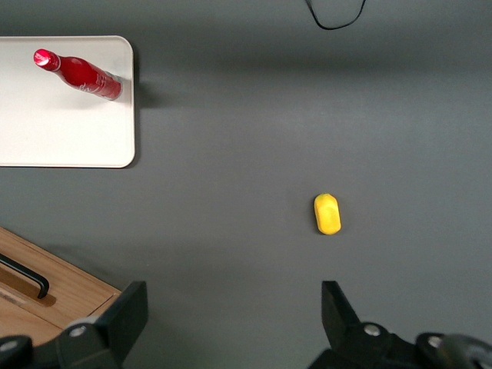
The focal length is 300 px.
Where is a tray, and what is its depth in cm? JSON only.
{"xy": [70, 131], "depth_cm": 62.2}
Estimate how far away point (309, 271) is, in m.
0.62
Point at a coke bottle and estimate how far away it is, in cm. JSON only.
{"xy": [78, 73], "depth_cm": 48.1}
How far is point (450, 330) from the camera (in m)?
0.62
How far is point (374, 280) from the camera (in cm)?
61.8
